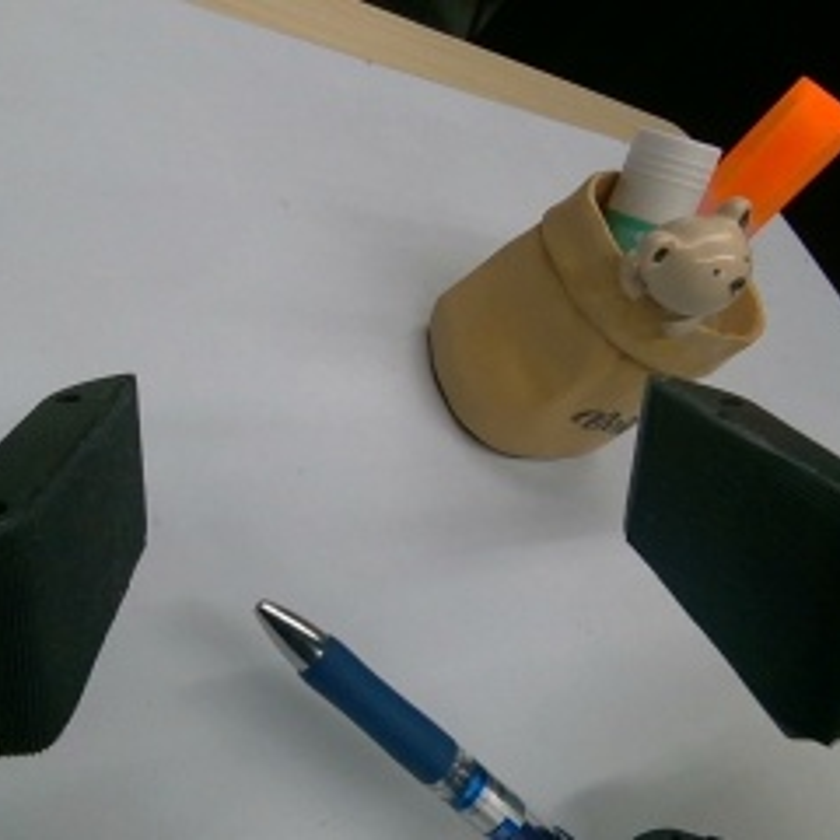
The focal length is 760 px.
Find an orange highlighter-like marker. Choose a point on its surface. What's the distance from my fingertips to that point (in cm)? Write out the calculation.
Where the fingertips would meet: at (406, 433), depth: about 11.2 cm
Orange highlighter-like marker: at (799, 134), depth: about 22.5 cm
Forward = object depth - fingertip depth = 22.5 - 11.2 = 11.3 cm
Right of the fingertips: about 12.8 cm
Down from the fingertips: about -8.7 cm
Distance = sqrt(forward^2 + right^2 + down^2) = sqrt(11.3^2 + 12.8^2 + (-8.7)^2) = 19.2 cm
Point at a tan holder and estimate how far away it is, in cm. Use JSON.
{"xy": [547, 348], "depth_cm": 23.2}
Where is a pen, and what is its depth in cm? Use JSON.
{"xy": [337, 673], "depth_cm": 16.7}
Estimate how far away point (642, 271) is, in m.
0.20
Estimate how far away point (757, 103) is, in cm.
122.4
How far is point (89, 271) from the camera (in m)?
0.21
